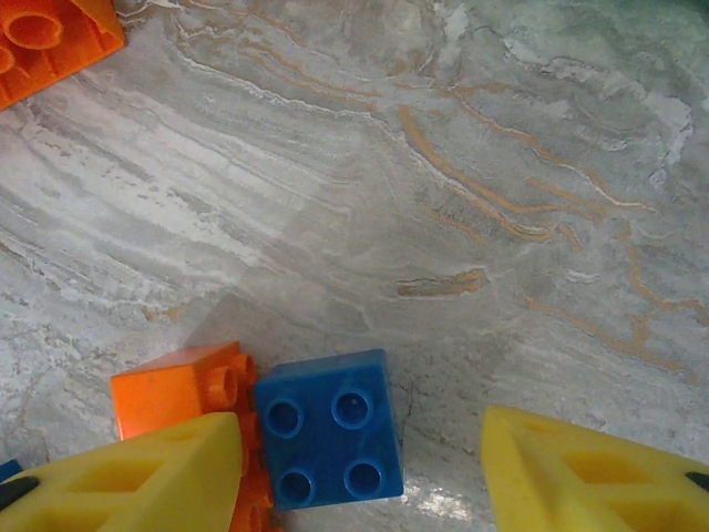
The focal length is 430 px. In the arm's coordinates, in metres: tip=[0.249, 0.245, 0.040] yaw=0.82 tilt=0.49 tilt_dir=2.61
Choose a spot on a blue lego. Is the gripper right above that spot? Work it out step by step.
Blue lego: at (330, 443)
Going straight down, the gripper lands at: (363, 422)
Error right in the picture ≈ -0.007 m
Error up in the picture ≈ -0.005 m
Picture right, in the arm's axes = (cos(yaw), sin(yaw)) = (cos(0.82), sin(0.82)) = (0.682, 0.731)
Picture up, in the arm's axes = (-sin(yaw), cos(yaw)) = (-0.731, 0.682)
Move = error right · picture right + error up · picture up = -0.007 · (0.682, 0.731) + (-0.005) · (-0.731, 0.682) = (-0.001, -0.009) m
New position = tip + move = (0.249, 0.245) + (-0.001, -0.009) = (0.248, 0.236) m
Length of the move = √((-0.001)² + (-0.009)²) = 0.009 m
Lined up (within 0.02 m)? 0.009 < 0.02, so yes
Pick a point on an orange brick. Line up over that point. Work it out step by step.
Orange brick: at (188, 382)
Going straight down, the gripper lands at: (363, 422)
Error right in the picture ≈ -0.037 m
Error up in the picture ≈ 0.010 m
Picture right, in the arm's axes = (cos(yaw), sin(yaw)) = (cos(0.82), sin(0.82)) = (0.682, 0.731)
Picture up, in the arm's axes = (-sin(yaw), cos(yaw)) = (-0.731, 0.682)
Move = error right · picture right + error up · picture up = -0.037 · (0.682, 0.731) + 0.010 · (-0.731, 0.682) = (-0.033, -0.020) m
New position = tip + move = (0.249, 0.245) + (-0.033, -0.020) = (0.216, 0.225) m
Length of the move = √((-0.033)² + (-0.020)²) = 0.039 m
Lined up to begin with (within 0.02 m)? 0.039 ≥ 0.02, so no
